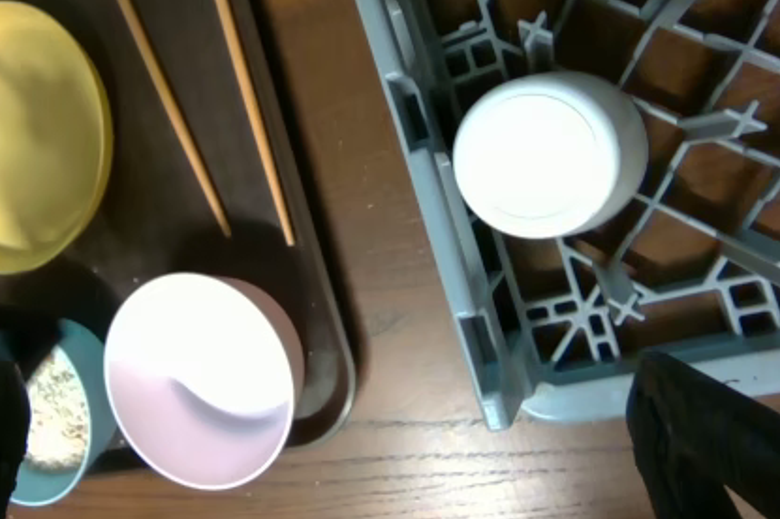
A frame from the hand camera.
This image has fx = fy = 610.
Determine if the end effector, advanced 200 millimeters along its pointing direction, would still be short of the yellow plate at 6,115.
Yep.
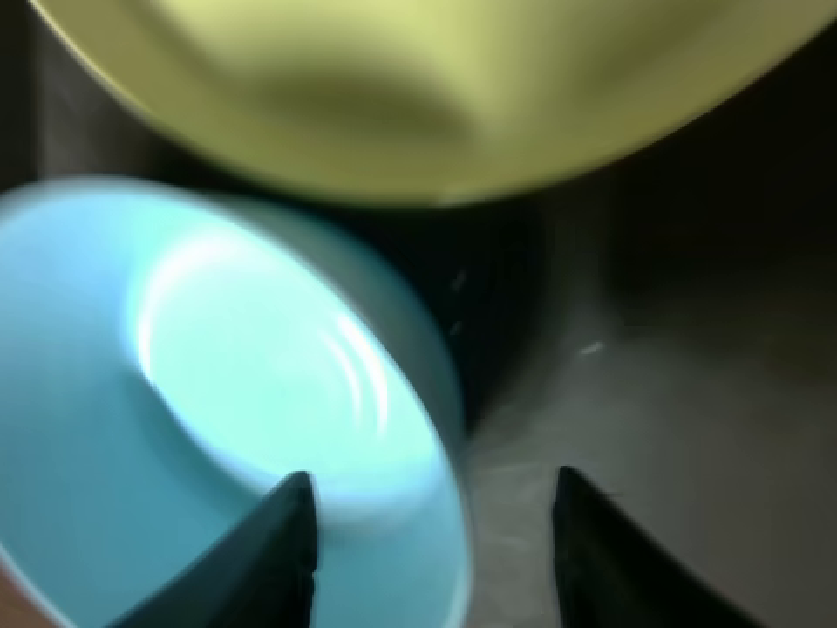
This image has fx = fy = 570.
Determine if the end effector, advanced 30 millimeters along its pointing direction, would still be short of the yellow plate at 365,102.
Yep.
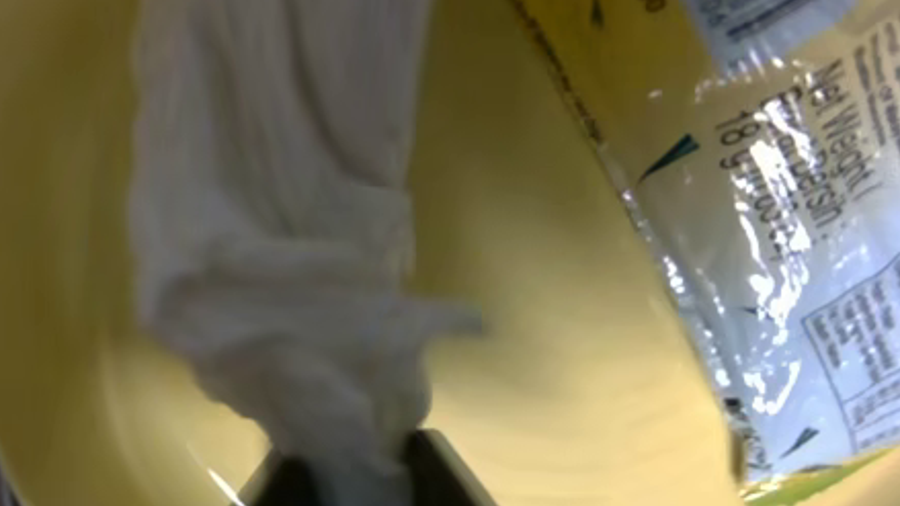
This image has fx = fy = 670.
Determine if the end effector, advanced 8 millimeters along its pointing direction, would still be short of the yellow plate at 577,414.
Yep.
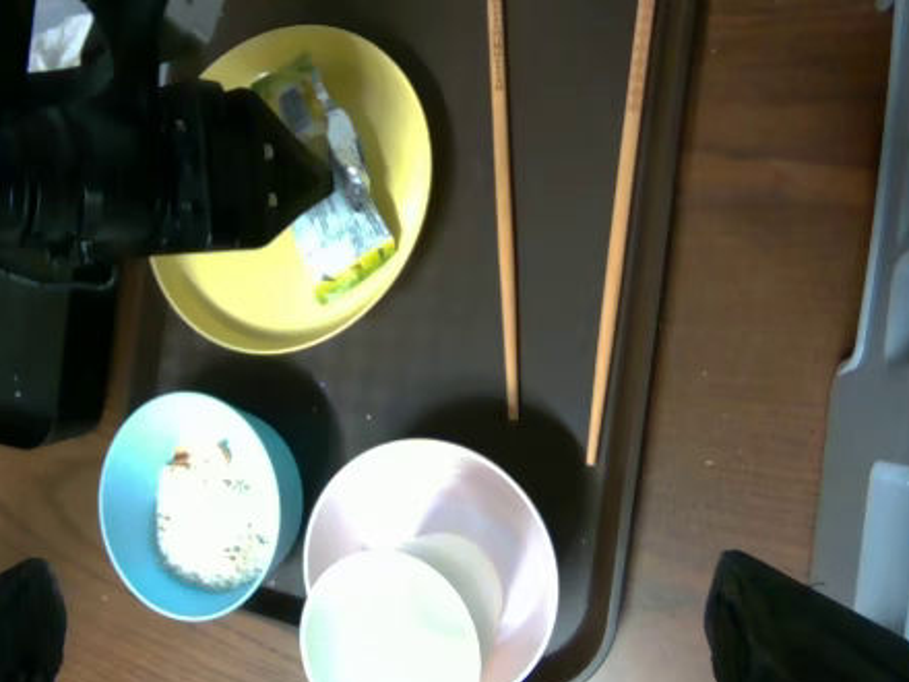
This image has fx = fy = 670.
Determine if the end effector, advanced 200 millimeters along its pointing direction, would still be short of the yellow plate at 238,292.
Yep.
